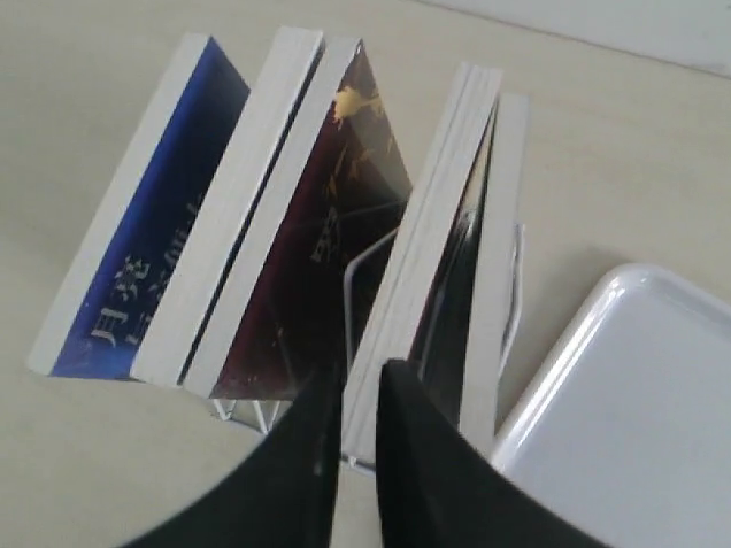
The spot at pixel (478,350) closer than 8 cm to the lens?
[A] No [B] Yes
A
The spot at pixel (483,529) closer than 2.7 cm to the lens?
[A] No [B] Yes
A
The spot at pixel (456,33) closer than 100 cm to the lens?
[A] No [B] Yes
B
The spot at pixel (507,519) closer than 20 cm to the lens?
[A] No [B] Yes
B
The spot at pixel (304,86) closer than 40 cm to the lens?
[A] No [B] Yes
B
The spot at pixel (681,395) closer than 80 cm to the lens?
[A] Yes [B] No
A
